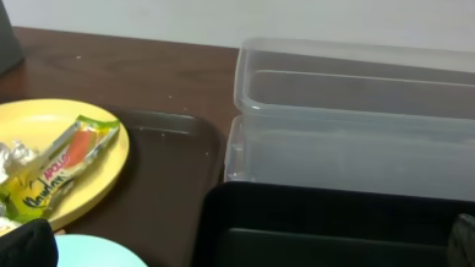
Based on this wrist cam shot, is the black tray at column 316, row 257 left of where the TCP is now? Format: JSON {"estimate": false}
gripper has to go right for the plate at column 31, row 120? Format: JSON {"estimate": false}
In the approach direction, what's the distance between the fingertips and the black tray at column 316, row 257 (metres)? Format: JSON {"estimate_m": 0.147}
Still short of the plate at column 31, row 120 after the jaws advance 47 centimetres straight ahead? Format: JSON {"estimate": false}
